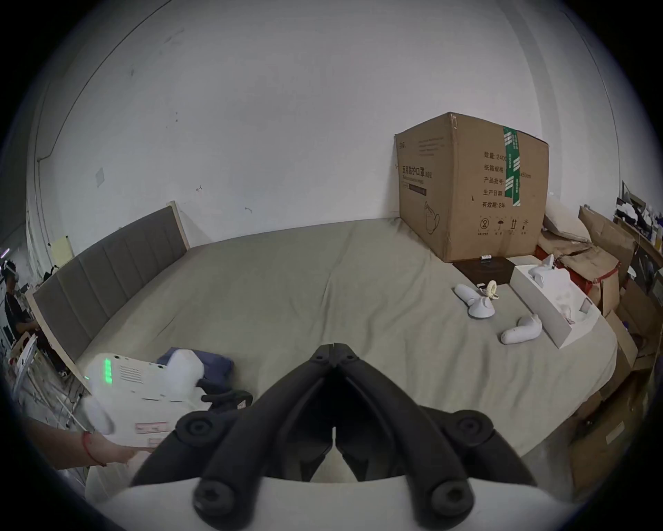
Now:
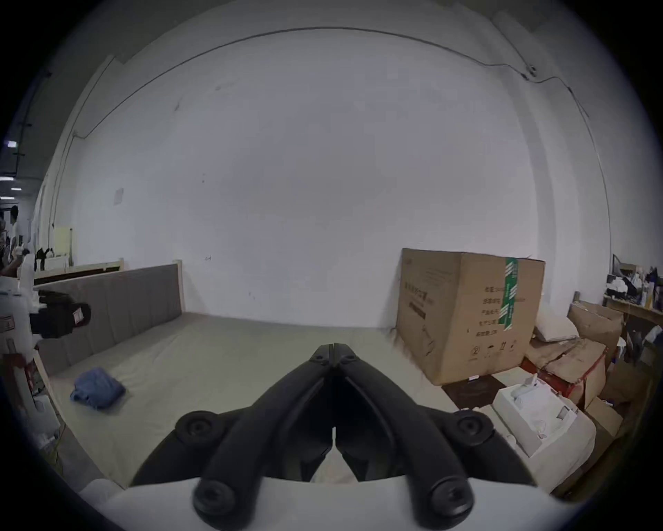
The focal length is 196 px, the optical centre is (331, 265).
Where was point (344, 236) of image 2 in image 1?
[331, 129]
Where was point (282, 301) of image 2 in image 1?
[279, 207]
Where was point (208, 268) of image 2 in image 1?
[201, 197]
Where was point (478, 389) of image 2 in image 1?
[492, 267]
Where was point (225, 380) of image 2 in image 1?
[229, 287]
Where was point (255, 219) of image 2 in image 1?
[236, 134]
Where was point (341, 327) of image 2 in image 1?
[343, 222]
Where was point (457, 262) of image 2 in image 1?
[447, 123]
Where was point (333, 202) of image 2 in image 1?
[312, 98]
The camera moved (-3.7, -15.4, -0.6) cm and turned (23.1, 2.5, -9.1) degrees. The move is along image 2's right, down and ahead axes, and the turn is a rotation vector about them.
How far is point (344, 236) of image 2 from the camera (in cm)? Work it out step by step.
Same point in image 1: (331, 129)
Lens distortion: too large to triangulate
Estimated depth: about 113.1 cm
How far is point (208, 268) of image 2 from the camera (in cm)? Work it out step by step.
Same point in image 1: (201, 197)
Lens distortion: too large to triangulate
Estimated depth: about 116.5 cm
